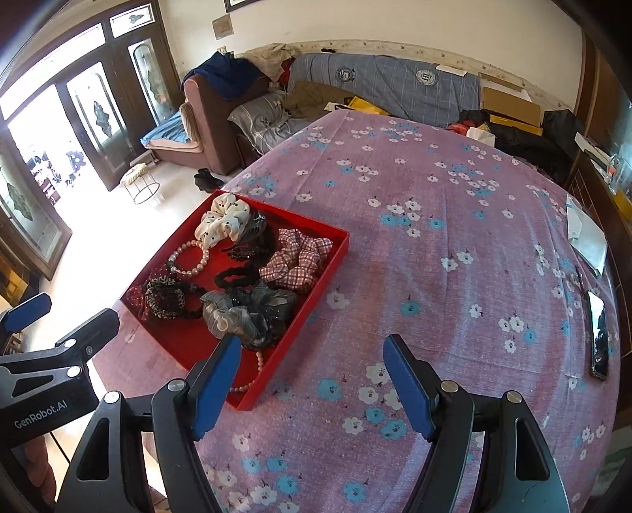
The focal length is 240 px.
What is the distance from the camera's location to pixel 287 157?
46.9 cm

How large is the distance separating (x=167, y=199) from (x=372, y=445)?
90.18 inches

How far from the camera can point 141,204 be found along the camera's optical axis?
6.198 ft

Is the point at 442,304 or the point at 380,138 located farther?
the point at 380,138

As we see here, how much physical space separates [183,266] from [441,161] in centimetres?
53.9

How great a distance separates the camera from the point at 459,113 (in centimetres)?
102.4

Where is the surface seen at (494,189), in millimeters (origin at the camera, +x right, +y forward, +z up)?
(377, 375, 171)

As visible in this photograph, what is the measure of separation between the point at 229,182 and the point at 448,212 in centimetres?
40.8

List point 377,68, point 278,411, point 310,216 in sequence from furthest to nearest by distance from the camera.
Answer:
point 377,68
point 310,216
point 278,411

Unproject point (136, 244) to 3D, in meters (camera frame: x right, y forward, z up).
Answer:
(-1.393, 1.555, 0.217)

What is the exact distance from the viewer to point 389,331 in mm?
252

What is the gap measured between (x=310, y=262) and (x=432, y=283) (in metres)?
0.156

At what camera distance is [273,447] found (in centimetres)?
19.2

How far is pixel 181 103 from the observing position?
2540mm

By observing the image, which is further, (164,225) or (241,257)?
(164,225)

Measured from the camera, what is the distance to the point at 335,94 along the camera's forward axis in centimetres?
134.8

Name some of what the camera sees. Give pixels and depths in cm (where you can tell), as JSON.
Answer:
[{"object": "white paper", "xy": [586, 237]}, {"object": "blue blanket", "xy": [387, 85], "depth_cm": 117.7}, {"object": "dark phone", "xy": [598, 336]}]

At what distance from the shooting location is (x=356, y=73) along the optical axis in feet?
4.060
